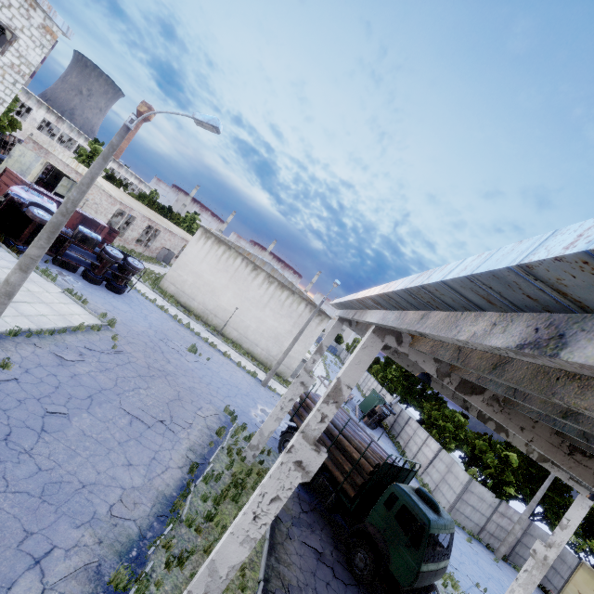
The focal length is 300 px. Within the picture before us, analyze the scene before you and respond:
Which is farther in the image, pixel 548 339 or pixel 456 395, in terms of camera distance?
pixel 456 395

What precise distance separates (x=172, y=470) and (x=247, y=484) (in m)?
3.38

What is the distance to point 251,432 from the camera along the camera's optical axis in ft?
52.7

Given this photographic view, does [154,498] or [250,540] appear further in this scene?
[154,498]

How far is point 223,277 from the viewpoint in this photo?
30391mm

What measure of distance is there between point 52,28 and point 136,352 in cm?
1534

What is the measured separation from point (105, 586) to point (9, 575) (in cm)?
175

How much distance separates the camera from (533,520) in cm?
2636

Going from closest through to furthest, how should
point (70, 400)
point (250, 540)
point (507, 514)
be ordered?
point (250, 540)
point (70, 400)
point (507, 514)

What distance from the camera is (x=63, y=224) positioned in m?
9.16

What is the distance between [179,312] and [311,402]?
17.5 m

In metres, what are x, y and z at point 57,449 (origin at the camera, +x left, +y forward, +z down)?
(6.65, 8.23, 4.23)

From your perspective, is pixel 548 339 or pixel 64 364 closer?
pixel 548 339

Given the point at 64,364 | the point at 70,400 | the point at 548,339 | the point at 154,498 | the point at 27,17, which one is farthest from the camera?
the point at 27,17

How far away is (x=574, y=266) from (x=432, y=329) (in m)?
1.91

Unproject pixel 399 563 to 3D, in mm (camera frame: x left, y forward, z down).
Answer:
(-3566, 10328, 9279)

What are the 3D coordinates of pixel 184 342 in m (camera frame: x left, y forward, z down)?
(8.25, 21.72, 3.36)

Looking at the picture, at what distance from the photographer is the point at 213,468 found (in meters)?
11.6

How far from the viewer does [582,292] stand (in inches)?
56.6

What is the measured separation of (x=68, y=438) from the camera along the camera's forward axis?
8.76 meters

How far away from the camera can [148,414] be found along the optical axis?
1196 cm

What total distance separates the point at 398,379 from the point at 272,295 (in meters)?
40.8

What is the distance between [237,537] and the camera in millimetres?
6359
